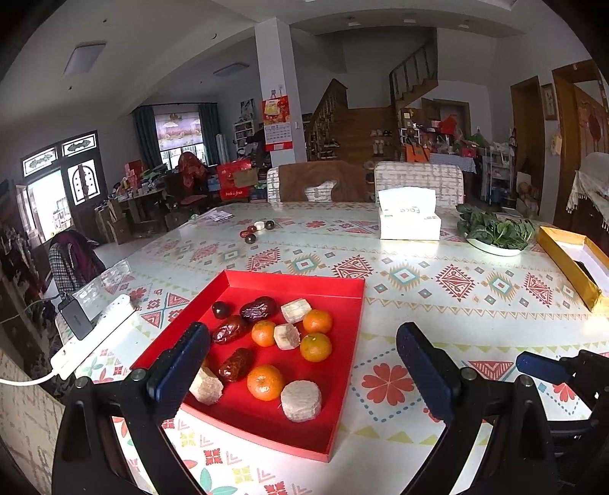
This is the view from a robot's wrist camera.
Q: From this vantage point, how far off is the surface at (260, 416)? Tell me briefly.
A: Estimated at 18 centimetres.
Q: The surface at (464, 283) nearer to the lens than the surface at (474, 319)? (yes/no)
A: no
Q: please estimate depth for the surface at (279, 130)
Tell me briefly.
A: I'd say 247 centimetres.
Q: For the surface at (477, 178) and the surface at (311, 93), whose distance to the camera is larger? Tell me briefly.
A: The surface at (311, 93), it's more distant.
